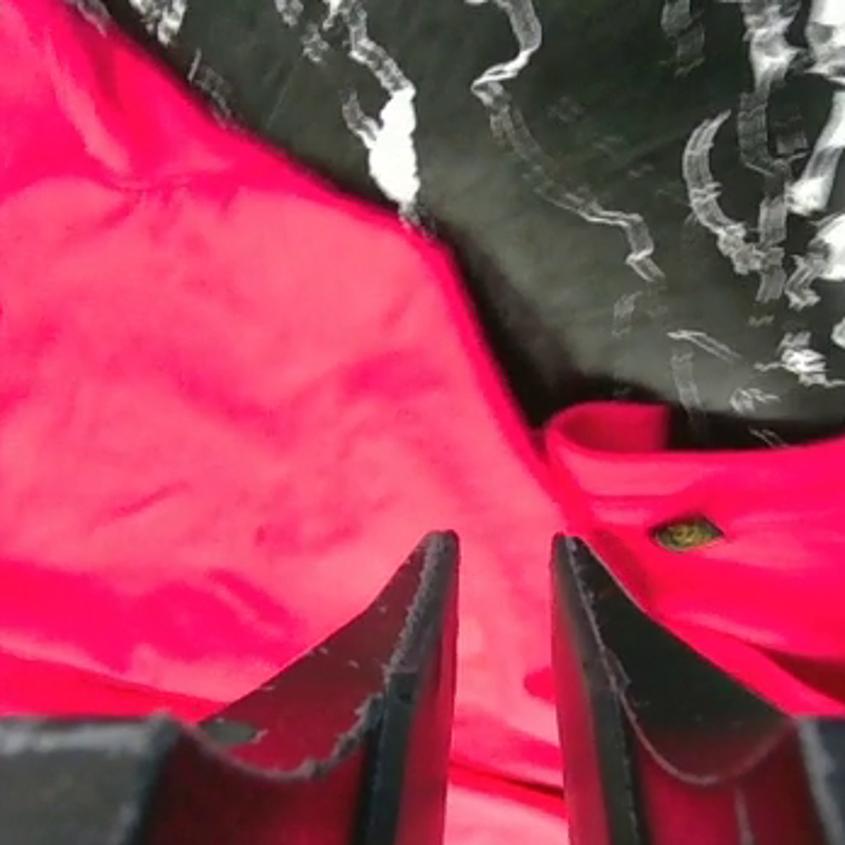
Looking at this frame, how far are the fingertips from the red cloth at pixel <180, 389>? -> 18.1 cm
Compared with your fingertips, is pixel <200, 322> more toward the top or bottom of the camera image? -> top
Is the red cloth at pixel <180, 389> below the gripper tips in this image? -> no
